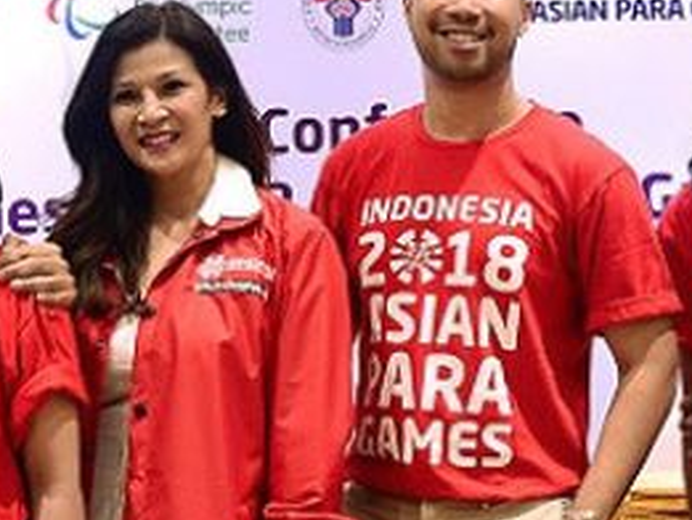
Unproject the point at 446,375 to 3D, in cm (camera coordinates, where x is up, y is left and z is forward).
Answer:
(-17, -15, 259)

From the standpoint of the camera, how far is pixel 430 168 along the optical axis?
2.70 metres

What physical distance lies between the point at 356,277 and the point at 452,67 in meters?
0.34

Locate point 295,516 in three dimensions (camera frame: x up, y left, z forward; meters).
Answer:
(-0.34, 0.07, 2.37)

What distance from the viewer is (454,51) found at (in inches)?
105

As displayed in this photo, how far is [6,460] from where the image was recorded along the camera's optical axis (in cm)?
235

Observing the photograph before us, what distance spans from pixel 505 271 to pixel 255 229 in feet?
1.20

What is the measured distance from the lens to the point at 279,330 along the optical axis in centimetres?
248

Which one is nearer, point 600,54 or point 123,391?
point 123,391

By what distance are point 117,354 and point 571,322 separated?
679mm

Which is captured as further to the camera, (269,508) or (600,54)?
(600,54)

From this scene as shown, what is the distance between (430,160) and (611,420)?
0.47 meters

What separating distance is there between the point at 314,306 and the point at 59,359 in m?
0.36

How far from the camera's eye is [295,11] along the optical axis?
477cm

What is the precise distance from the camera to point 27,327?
2.38 m

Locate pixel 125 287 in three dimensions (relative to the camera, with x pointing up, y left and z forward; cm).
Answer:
(-4, 30, 250)

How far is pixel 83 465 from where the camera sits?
2.45 m

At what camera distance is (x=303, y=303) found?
2.48m

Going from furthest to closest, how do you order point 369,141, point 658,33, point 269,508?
point 658,33 → point 369,141 → point 269,508

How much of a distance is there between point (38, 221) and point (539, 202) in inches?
94.5

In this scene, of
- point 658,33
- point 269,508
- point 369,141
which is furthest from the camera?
point 658,33

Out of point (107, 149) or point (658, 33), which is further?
point (658, 33)

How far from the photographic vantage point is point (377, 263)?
8.73 feet
